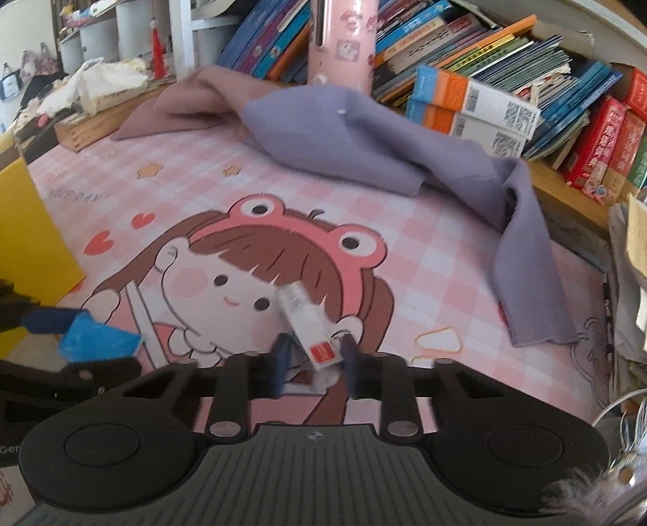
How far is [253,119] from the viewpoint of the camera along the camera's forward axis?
0.286m

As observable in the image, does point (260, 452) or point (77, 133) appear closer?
point (260, 452)

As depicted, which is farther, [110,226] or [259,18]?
[259,18]

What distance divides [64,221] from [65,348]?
0.199 m

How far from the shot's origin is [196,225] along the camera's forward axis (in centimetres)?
24.9

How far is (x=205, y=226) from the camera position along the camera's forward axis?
248 mm

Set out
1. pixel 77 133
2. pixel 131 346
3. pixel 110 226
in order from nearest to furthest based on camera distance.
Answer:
1. pixel 131 346
2. pixel 110 226
3. pixel 77 133

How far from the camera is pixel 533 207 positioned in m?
0.212

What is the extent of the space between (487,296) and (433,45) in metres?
0.322

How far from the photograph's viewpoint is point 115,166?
33.0 cm

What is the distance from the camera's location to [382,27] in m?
0.295

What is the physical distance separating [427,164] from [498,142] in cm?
11.1

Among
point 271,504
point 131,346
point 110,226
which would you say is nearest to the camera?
point 271,504

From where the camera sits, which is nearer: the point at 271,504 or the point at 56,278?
the point at 271,504

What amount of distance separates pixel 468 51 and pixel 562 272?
280 millimetres

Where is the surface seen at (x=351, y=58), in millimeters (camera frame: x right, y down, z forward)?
(44, -250, 292)

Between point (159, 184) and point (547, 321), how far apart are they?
39.7 centimetres

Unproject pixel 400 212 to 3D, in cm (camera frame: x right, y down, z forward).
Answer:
(8.0, -5.3, 26.9)

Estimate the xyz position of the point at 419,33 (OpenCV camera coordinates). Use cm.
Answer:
(13.6, -30.4, 28.2)

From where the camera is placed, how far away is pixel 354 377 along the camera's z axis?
0.319 ft

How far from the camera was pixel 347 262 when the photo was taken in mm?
225

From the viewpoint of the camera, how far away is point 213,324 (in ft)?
0.607

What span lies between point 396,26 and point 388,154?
0.204 m
